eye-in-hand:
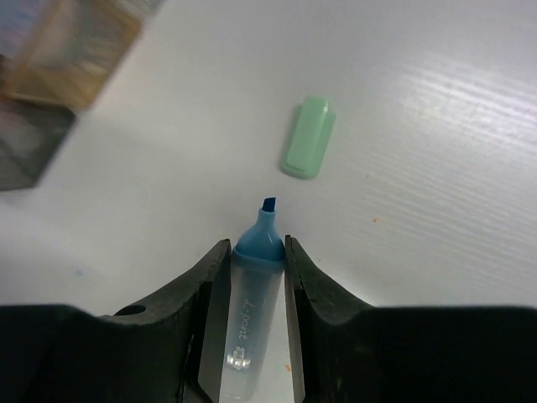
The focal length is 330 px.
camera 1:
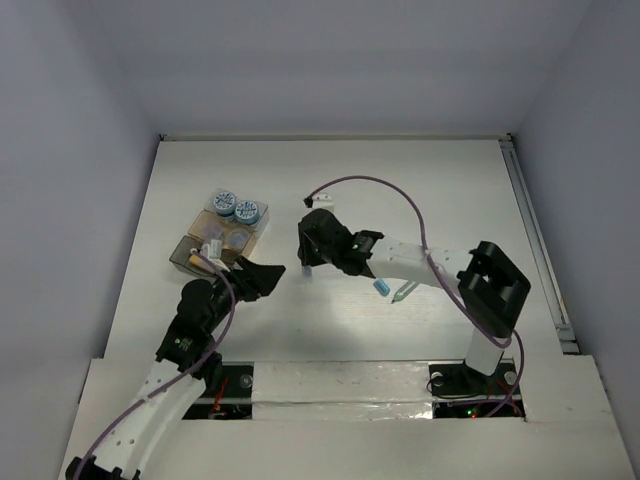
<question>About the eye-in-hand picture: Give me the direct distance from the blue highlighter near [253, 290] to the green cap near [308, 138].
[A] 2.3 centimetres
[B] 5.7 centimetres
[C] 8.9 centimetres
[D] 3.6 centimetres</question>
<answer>C</answer>
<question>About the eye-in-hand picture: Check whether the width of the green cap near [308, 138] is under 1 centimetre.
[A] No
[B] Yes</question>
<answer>A</answer>
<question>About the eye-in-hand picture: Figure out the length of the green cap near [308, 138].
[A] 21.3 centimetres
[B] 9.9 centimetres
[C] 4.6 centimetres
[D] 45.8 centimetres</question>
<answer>C</answer>
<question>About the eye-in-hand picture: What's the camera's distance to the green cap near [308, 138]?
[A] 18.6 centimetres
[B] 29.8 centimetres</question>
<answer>A</answer>
